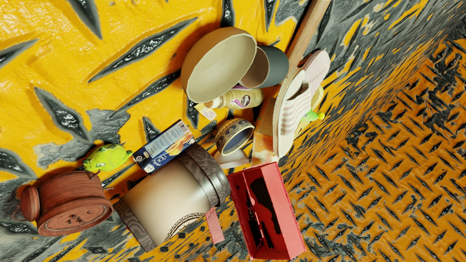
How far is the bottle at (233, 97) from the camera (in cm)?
73.4
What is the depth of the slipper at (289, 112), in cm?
80.5
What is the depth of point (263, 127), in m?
0.934
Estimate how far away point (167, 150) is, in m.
0.703
